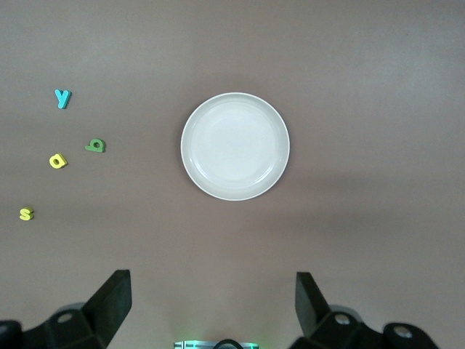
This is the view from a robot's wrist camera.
the beige plate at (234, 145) in-plane TCP correction (millimeters): right by 14; up by 73
the beige plate depth along approach from the jaw tips (millimeters): 376
